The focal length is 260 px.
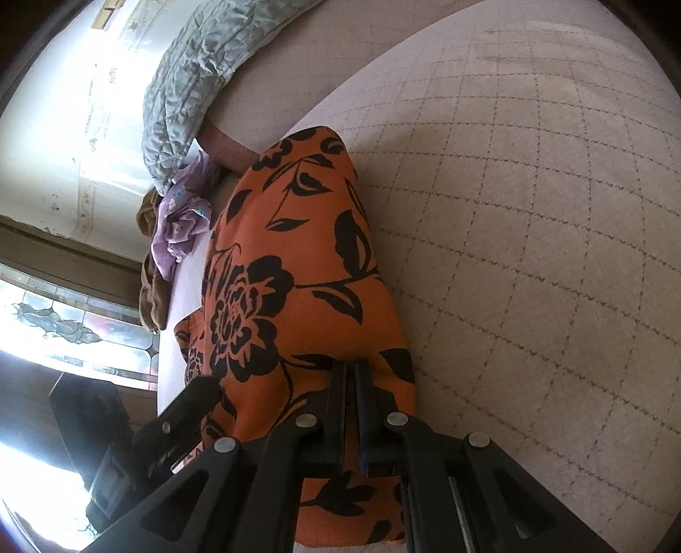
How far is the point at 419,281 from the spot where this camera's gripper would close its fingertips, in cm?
6.5

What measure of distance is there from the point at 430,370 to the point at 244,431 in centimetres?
9.9

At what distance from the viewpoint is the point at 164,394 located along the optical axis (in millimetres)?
552

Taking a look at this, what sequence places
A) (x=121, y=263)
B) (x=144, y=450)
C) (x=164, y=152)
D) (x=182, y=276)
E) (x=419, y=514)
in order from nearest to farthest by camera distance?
(x=419, y=514), (x=144, y=450), (x=164, y=152), (x=182, y=276), (x=121, y=263)

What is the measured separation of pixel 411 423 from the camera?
0.072 meters

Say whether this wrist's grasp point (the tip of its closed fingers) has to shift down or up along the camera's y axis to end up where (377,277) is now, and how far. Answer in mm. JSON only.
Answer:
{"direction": "up", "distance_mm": 46}

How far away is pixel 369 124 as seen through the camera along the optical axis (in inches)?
8.92

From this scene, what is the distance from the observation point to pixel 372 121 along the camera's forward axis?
0.226 metres

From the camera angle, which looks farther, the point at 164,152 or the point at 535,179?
the point at 164,152

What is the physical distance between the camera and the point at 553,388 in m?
0.082

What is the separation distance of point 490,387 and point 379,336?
0.060 m

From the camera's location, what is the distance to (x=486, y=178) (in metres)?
0.131

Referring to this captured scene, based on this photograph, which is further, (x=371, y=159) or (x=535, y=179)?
(x=371, y=159)

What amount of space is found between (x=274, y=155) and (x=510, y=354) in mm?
183

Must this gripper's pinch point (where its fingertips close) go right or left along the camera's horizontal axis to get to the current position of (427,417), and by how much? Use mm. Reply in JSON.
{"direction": "right", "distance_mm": 42}

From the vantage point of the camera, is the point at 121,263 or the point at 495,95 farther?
the point at 121,263

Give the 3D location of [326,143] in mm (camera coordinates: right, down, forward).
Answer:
(-11, -104, 158)

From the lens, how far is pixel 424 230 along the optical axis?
0.154 meters

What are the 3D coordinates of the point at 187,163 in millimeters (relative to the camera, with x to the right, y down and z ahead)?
(-354, -301, 465)

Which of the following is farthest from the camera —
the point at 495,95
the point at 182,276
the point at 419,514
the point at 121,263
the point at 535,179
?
the point at 121,263

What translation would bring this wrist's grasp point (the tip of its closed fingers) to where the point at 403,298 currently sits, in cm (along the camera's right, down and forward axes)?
(3.4, -3.5, 2.3)

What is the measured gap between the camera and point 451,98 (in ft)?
0.531

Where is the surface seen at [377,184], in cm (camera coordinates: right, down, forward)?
(2.7, -8.8, 19.3)

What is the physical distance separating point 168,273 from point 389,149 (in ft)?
2.151

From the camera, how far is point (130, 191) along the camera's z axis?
72.7cm

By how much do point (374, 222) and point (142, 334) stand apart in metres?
1.169
